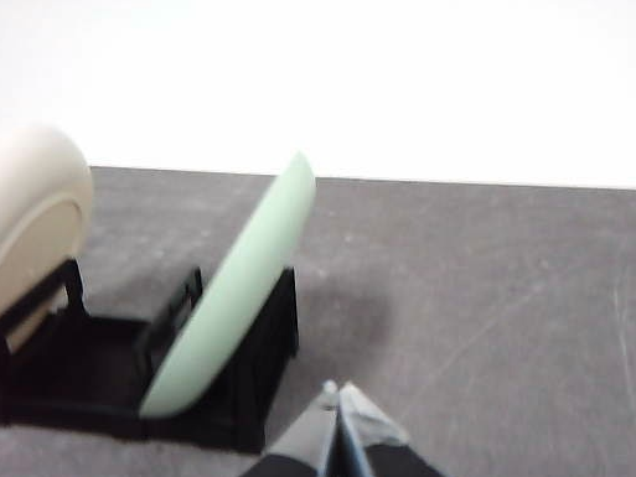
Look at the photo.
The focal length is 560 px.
- Compute the norm of the vector from the cream-white plate at (8, 236) to the green plate at (237, 290). Report lengths in centimetres. Roughly is fine.
= 16
- Say which is nearer to the lens: the green plate at (237, 290) or the cream-white plate at (8, 236).
= green plate
- How long is it, the green plate at (237, 290)? Report lengths in centimetres. Roughly is fine.
= 17
- Tell me how far into the scene the rack at (232, 395) sits, measured from the camera. Report lengths in centimetres. Roughly is fine.
= 34
